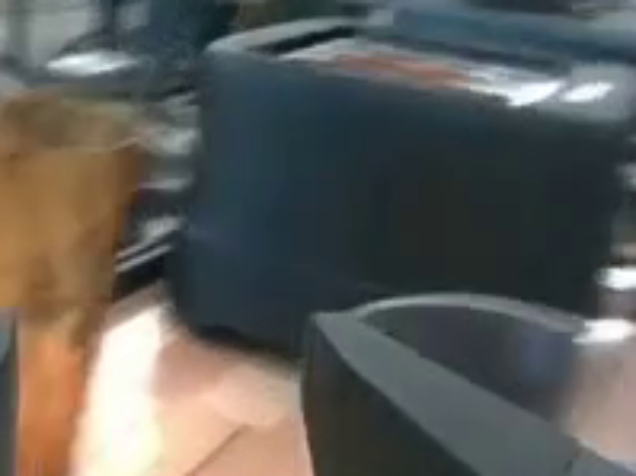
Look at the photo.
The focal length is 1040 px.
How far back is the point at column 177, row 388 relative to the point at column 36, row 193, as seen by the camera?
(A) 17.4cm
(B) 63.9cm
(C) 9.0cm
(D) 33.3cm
(A)
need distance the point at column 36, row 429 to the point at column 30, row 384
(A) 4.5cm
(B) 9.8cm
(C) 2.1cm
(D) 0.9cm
(C)
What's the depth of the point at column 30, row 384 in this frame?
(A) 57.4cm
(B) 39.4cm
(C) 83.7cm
(B)
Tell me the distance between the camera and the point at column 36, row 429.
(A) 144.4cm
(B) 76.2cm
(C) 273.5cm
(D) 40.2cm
(D)
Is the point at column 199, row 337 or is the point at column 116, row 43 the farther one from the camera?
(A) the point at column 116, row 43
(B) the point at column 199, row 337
(A)
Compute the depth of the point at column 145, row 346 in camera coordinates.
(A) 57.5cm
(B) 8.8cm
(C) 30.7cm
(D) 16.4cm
(A)
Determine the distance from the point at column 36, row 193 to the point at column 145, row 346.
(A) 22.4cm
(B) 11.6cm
(A)
